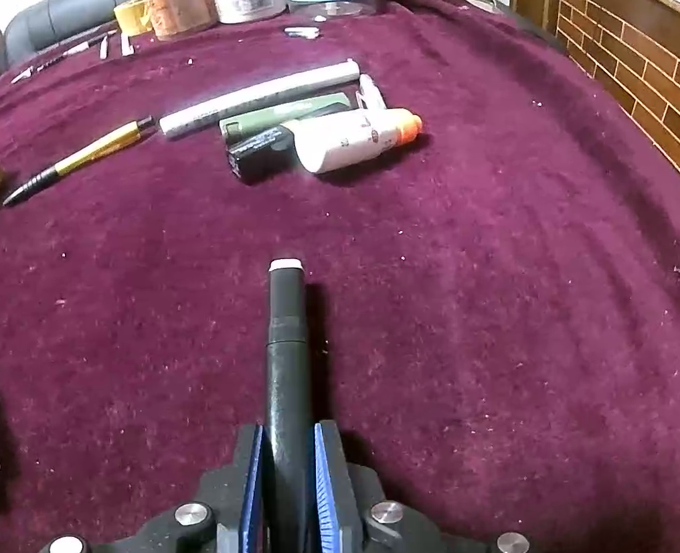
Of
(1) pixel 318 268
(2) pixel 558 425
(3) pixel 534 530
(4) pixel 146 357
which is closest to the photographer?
(3) pixel 534 530

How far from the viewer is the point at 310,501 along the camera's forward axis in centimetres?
9.8

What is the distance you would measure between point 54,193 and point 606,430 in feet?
1.07

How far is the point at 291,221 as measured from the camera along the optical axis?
7.30 inches

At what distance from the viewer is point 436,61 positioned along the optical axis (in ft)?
0.97

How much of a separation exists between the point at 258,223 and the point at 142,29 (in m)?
0.50

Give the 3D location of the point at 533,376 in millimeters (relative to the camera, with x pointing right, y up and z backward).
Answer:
(69, -33, -132)

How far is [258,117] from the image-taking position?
0.743 ft

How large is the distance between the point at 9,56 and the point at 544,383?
6.392ft

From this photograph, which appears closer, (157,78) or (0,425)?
(0,425)

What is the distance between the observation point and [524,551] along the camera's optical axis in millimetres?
60

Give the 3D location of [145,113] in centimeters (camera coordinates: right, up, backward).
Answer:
(-14.6, 13.2, -27.9)

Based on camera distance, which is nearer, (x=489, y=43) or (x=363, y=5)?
(x=489, y=43)

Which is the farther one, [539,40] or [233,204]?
[539,40]

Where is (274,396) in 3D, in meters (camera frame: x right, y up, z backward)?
(-0.019, -0.036, -0.118)

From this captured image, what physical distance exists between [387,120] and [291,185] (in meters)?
0.06

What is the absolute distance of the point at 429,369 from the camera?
136mm

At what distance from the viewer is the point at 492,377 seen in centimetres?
13.3

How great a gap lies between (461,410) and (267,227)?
11.4cm

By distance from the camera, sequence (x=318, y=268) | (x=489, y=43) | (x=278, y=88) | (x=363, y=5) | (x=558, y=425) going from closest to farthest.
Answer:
(x=558, y=425)
(x=318, y=268)
(x=278, y=88)
(x=489, y=43)
(x=363, y=5)

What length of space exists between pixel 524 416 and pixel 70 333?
0.19 m

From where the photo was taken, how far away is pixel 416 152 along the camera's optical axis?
21.5cm

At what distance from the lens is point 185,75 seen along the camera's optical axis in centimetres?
32.1
